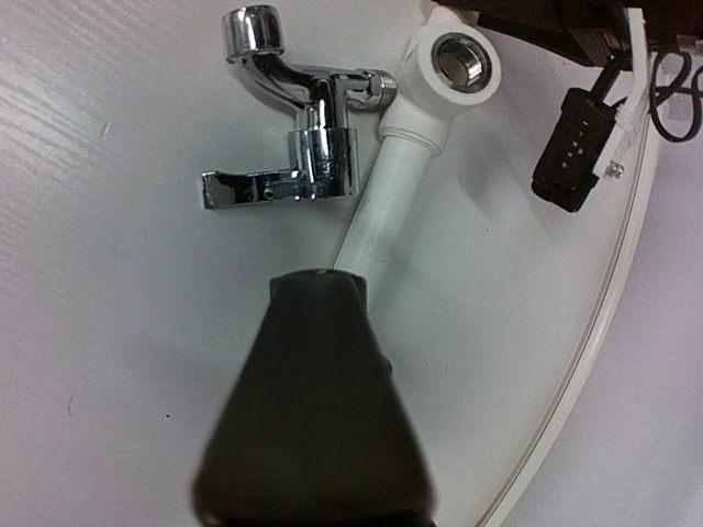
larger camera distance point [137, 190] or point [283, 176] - point [283, 176]
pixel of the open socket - [464, 60]
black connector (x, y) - [571, 148]
